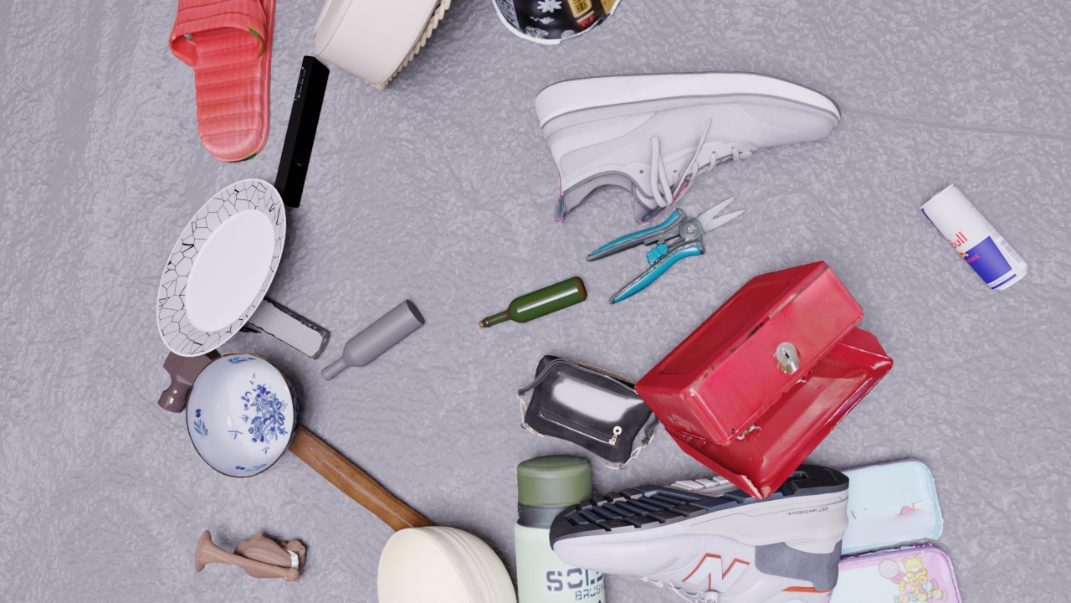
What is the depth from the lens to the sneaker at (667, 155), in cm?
67.8
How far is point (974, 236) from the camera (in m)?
0.629
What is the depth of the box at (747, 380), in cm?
60.6
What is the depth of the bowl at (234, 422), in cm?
72.4
